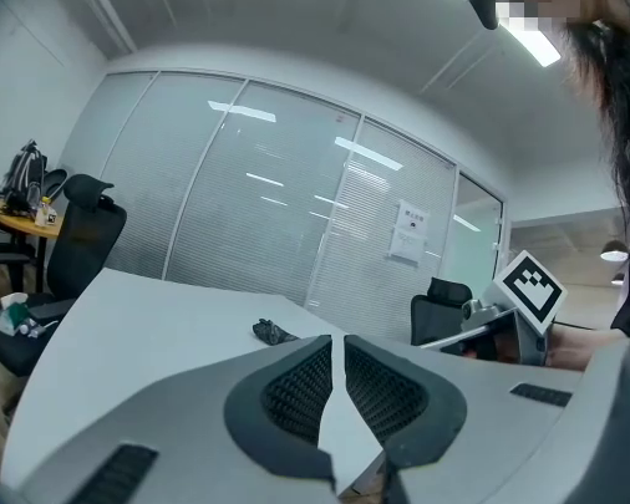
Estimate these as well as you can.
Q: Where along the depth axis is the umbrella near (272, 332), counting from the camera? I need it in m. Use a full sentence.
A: The camera sees the umbrella near (272, 332) at a depth of 0.58 m.
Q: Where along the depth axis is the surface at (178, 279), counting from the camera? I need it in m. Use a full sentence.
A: The camera sees the surface at (178, 279) at a depth of 1.25 m.
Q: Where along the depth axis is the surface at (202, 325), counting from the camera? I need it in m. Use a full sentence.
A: The camera sees the surface at (202, 325) at a depth of 0.55 m.
